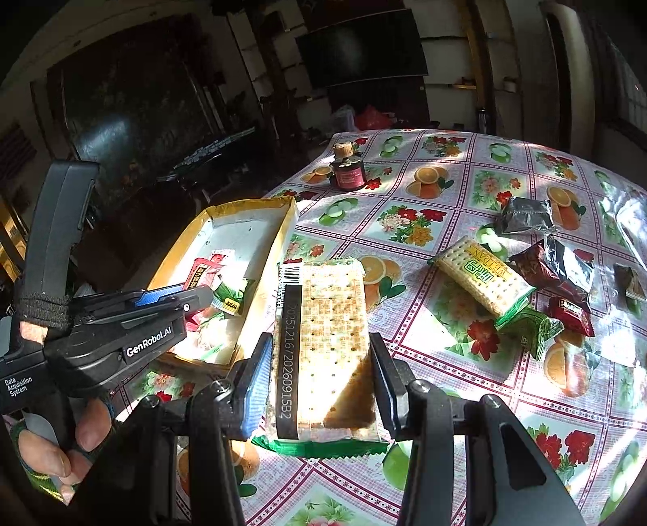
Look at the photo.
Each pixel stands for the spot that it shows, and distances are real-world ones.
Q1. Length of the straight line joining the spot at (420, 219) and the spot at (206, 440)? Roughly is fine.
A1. 348 millimetres

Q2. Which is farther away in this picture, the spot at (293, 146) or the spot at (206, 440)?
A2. the spot at (293, 146)

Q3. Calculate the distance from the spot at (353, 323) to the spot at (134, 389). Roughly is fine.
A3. 302 millimetres

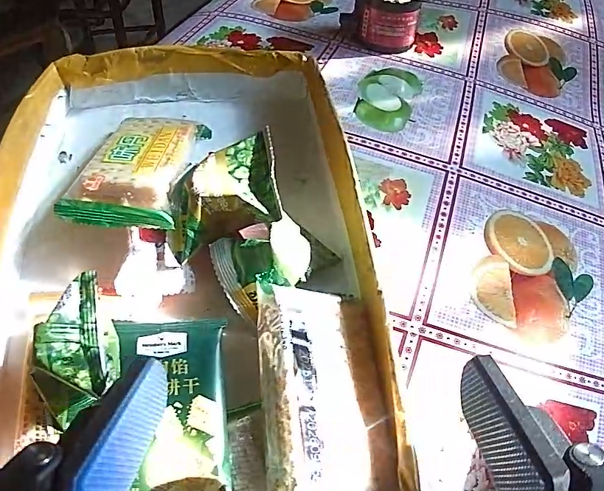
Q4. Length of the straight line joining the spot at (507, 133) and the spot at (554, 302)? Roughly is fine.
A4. 143 millimetres

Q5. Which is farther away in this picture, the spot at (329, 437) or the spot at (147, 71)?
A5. the spot at (147, 71)

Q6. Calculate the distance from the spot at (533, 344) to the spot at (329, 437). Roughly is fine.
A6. 127 millimetres

